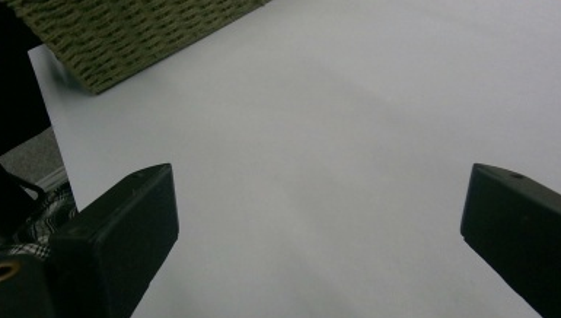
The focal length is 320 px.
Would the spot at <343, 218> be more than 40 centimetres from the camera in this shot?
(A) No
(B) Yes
A
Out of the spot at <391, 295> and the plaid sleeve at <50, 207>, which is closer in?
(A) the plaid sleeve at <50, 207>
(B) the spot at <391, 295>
B
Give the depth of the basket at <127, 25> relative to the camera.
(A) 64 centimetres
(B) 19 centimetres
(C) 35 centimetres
C
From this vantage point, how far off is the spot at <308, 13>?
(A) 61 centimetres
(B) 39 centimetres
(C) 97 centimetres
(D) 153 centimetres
B
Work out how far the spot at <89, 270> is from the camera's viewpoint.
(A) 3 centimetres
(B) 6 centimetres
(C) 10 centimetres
B
